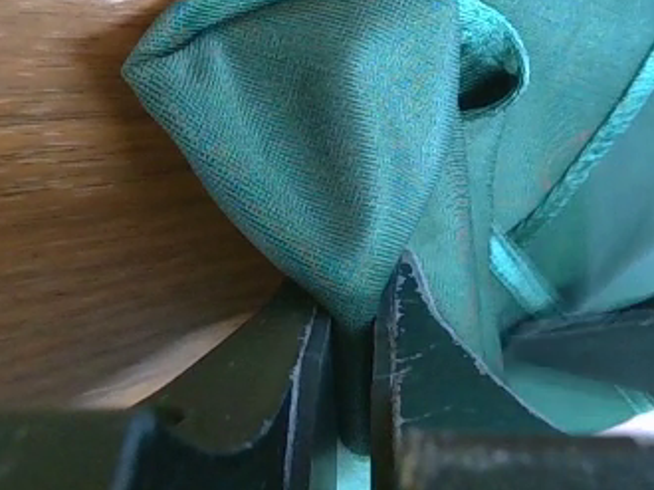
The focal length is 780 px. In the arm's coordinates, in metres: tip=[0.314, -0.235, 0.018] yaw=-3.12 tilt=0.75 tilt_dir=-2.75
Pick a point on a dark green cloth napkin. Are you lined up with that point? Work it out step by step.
Dark green cloth napkin: at (413, 58)
Going straight down, the gripper lands at: (334, 239)
Offset right in the picture ≈ 0.001 m
Offset up in the picture ≈ 0.049 m
Picture right, in the arm's axes = (cos(yaw), sin(yaw)) = (cos(-3.12), sin(-3.12)) = (-1.000, -0.022)
Picture up, in the arm's axes = (-sin(yaw), cos(yaw)) = (0.022, -1.000)
Move = offset right × picture right + offset up × picture up = 0.001 × (-1.000, -0.022) + 0.049 × (0.022, -1.000) = (0.000, -0.049) m
Target = tip + move = (0.314, -0.235) + (0.000, -0.049) = (0.314, -0.284) m
Distance to move = √(0.000² + (-0.049)²) = 0.049 m
Lined up (within 0.02 m)? 0.049 ≥ 0.02, so no
